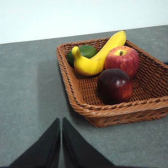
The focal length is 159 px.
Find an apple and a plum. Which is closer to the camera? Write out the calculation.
Apple: at (122, 60), depth ~ 31.4 cm
Plum: at (114, 86), depth ~ 26.2 cm
Comparison: 26.2 < 31.4
Closer to the camera: plum
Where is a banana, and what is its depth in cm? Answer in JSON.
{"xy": [99, 56], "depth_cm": 37.6}
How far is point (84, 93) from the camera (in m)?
0.33
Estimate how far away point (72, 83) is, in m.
0.27
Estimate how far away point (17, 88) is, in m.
0.38
